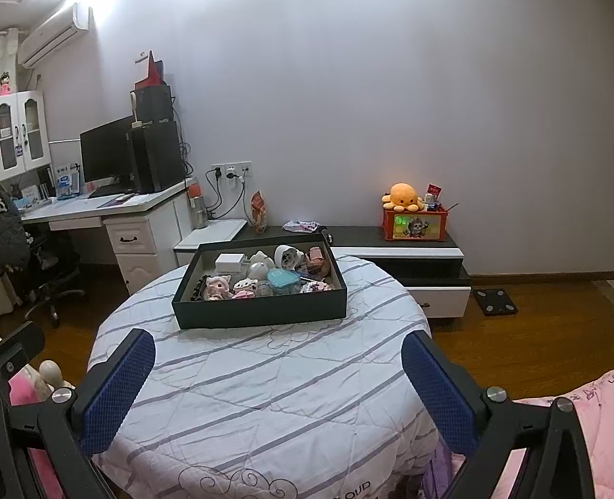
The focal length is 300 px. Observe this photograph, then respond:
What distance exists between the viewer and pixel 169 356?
38.8 cm

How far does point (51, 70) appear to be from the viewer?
4.564 feet

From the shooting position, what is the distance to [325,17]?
1.223 meters

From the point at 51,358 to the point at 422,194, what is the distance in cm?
237.5

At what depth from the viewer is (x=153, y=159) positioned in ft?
4.356

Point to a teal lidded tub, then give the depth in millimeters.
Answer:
[282,280], 515 millimeters

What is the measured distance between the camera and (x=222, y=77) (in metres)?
1.414

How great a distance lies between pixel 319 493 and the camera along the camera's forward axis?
0.222 meters

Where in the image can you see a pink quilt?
(607, 428)

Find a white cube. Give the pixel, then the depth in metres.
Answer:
[229, 262], 0.547 metres

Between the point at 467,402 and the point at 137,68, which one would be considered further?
the point at 137,68

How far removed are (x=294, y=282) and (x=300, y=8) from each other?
1532 mm

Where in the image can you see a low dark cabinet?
[396, 247]

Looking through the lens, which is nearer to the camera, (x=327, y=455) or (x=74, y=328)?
(x=327, y=455)

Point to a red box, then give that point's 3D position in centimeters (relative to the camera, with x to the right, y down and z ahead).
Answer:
(414, 222), at (54.3, -13.5, 142.4)

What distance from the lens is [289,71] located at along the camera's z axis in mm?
1375

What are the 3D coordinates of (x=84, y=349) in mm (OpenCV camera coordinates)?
(-1258, 584, 1269)

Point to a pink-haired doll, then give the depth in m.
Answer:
(216,287), 0.496 m

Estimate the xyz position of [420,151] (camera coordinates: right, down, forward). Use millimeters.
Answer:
(633, -532, 1482)

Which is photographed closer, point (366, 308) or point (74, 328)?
point (366, 308)

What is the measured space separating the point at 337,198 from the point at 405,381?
1.389 meters

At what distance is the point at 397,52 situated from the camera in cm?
126.6

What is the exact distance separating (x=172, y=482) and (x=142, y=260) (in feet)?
4.336
